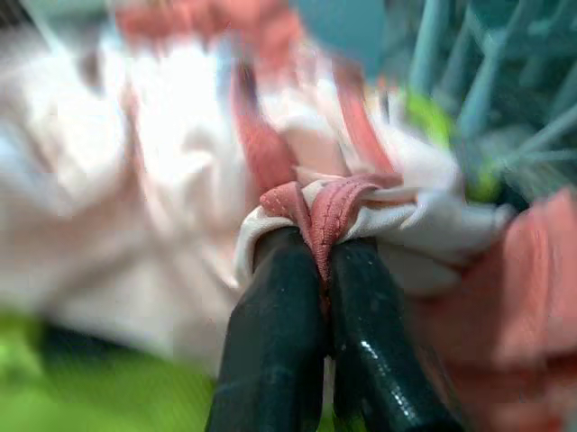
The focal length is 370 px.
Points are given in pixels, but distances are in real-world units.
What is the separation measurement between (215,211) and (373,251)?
5.2 cm

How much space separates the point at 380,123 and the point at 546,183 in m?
0.915

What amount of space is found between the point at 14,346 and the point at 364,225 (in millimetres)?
109

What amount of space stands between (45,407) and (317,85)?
0.489 ft

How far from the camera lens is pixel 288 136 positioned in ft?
0.395

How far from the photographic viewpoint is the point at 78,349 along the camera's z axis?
4.34 inches

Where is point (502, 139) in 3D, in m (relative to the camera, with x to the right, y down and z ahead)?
(0.568, -0.203, 0.977)

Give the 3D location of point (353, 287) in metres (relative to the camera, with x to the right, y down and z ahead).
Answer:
(0.011, 0.013, 0.065)

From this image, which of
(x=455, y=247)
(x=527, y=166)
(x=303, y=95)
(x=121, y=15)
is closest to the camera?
(x=455, y=247)

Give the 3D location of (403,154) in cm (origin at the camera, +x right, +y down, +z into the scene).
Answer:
(4.1, -2.2, 13.5)

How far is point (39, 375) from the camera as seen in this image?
0.358 feet

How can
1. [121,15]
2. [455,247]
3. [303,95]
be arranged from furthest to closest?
[121,15] > [303,95] > [455,247]

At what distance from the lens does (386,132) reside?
0.143 meters

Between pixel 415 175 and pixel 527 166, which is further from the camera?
pixel 527 166

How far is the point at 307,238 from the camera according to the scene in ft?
0.256

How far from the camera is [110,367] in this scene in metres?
0.110

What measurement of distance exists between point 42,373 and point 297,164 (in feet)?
0.330

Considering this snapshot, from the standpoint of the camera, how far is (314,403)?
0.186ft

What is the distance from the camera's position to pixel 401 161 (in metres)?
0.132

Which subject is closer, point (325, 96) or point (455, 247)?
point (455, 247)

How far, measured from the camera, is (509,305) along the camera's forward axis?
113mm

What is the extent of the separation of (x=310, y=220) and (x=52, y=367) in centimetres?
9.4

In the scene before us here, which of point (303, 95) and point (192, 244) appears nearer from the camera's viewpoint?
point (192, 244)
